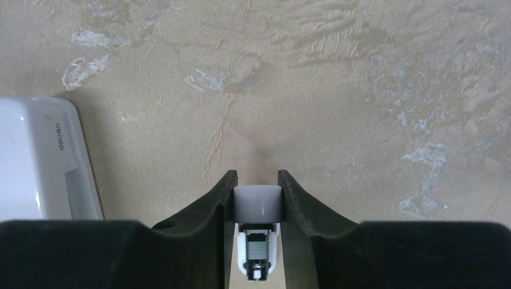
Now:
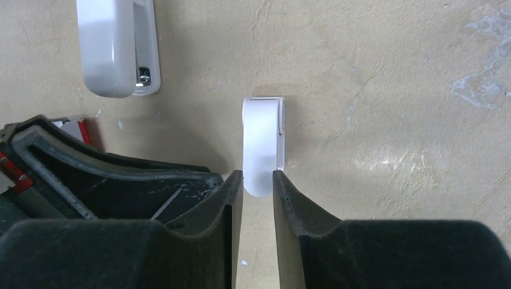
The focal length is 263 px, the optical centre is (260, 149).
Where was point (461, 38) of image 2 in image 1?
[401, 167]
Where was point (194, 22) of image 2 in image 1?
[140, 173]
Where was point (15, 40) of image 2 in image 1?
out of view
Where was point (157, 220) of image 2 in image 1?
moved
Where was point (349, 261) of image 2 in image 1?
on the gripper
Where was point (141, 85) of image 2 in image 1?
hidden
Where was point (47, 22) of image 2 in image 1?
out of view
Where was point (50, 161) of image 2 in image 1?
moved
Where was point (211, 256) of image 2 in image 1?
on the gripper
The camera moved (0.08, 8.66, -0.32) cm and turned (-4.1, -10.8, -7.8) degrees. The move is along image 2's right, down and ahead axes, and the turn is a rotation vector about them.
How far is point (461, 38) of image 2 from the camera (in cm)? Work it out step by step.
Same point in image 1: (401, 167)
Lens distortion: small
Without the rotation = (401, 167) rotated by (4.1, 10.8, 7.8) degrees = (469, 174)
Parallax in y = 174 - 38 = 136 px
Pixels from centre = 174 - 149 = 25 px
Depth = (focal length * move down - pixels from centre * move ahead) / parallax = (263 * 8.66 - 25 * (-0.32)) / 136 = (2277.58 - (-8)) / 136 = 2285.58 / 136 = 16.8 cm
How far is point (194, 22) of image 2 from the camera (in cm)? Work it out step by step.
Same point in image 1: (140, 173)
Lens distortion: small
Without the rotation = (140, 173) rotated by (4.1, 10.8, 7.8) degrees = (195, 141)
Parallax in y = 141 - 22 = 119 px
Pixels from centre = 141 - 149 = -8 px
Depth = (focal length * move down - pixels from centre * move ahead) / parallax = (263 * 8.66 - (-8) * (-0.32)) / 119 = (2277.58 - 2.56) / 119 = 2275.02 / 119 = 19.1 cm
